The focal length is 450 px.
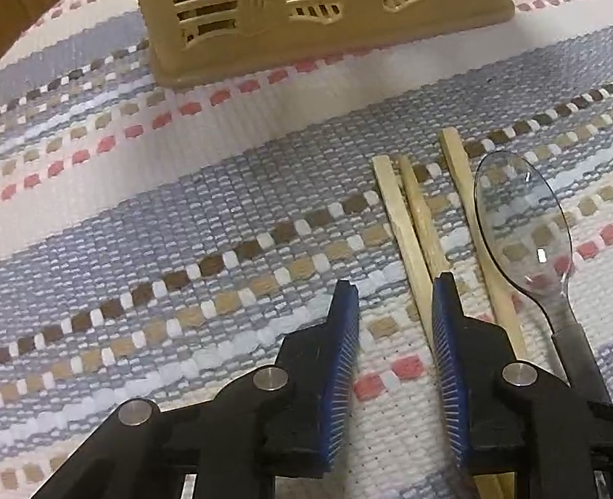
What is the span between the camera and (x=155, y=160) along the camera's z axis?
0.544 feet

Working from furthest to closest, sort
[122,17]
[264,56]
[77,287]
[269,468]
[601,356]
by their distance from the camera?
[122,17] → [264,56] → [77,287] → [601,356] → [269,468]

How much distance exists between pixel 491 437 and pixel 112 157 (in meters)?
0.164

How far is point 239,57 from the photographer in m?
0.175

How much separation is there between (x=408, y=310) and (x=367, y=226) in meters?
0.032

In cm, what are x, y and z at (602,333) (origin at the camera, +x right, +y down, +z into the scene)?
(9.6, 3.1, 12.3)

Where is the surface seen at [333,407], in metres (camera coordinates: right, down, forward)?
(0.004, 0.031, 0.083)

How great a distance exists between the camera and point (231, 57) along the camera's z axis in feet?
0.572

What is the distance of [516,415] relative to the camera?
71 millimetres

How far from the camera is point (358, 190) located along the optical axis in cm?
15.4

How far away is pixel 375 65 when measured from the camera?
0.182 metres

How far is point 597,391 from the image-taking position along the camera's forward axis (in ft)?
0.376

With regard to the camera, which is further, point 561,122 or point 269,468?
point 561,122

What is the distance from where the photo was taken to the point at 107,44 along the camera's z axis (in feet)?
0.656

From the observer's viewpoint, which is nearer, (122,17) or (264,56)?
(264,56)

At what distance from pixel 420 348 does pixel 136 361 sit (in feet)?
0.289

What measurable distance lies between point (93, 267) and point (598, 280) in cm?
17.8
